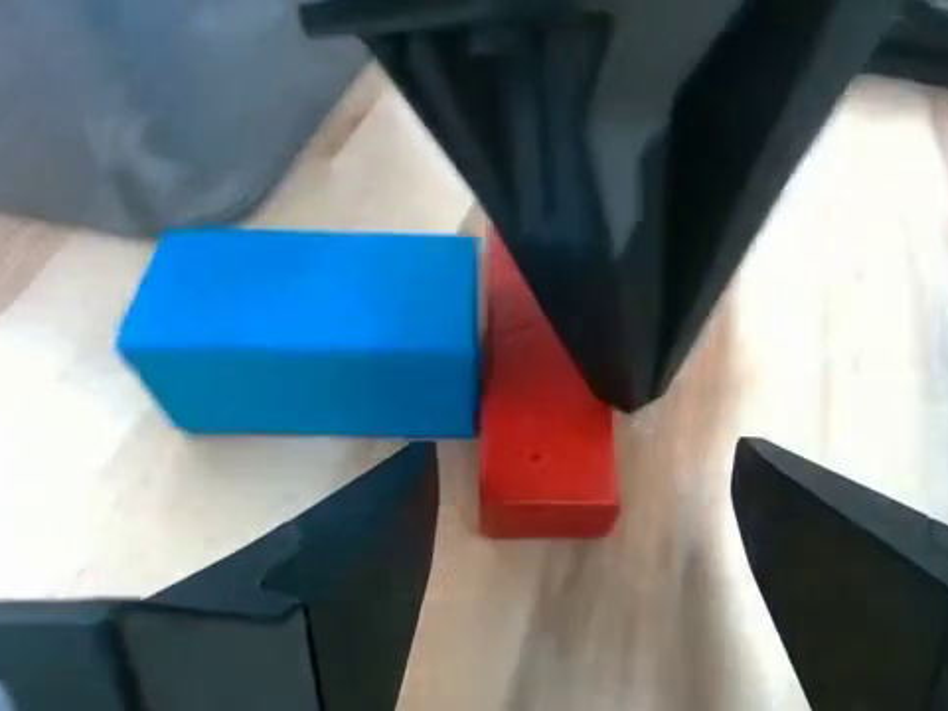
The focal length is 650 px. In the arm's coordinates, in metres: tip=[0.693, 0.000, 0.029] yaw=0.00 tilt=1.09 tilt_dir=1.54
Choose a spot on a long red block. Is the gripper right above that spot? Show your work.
Long red block: pixel (548, 463)
Going straight down, the gripper lands at: (588, 478)
Error right in the image: about -0.007 m
Error up in the image: about 0.002 m
Image right, in the arm's axes = (cos(yaw), sin(yaw)) = (cos(0.00), sin(0.00)) = (1.000, 0.000)
Image up, in the arm's axes = (-sin(yaw), cos(yaw)) = (0.000, 1.000)
Move = error right * image right + error up * image up = -0.007 * (1.000, 0.000) + 0.002 * (0.000, 1.000) = (-0.007, 0.002) m
Target = tip + move = (0.693, 0.000) + (-0.007, 0.002) = (0.686, 0.002) m
Distance to move = sqrt((-0.007)^2 + 0.002^2) = 0.007 m
Lined up (within 0.02 m)? 0.007 < 0.02, so yes
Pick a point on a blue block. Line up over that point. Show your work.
Blue block: pixel (297, 332)
Going straight down, the gripper lands at: (588, 478)
Error right in the image: about -0.051 m
Error up in the image: about 0.016 m
Image right, in the arm's axes = (cos(yaw), sin(yaw)) = (cos(0.00), sin(0.00)) = (1.000, 0.000)
Image up, in the arm's axes = (-sin(yaw), cos(yaw)) = (0.000, 1.000)
Move = error right * image right + error up * image up = -0.051 * (1.000, 0.000) + 0.016 * (0.000, 1.000) = (-0.051, 0.016) m
Target = tip + move = (0.693, 0.000) + (-0.051, 0.016) = (0.642, 0.016) m
Distance to move = sqrt((-0.051)^2 + 0.016^2) = 0.053 m
Lined up before the move (within 0.02 m)? 0.053 >= 0.02, so no
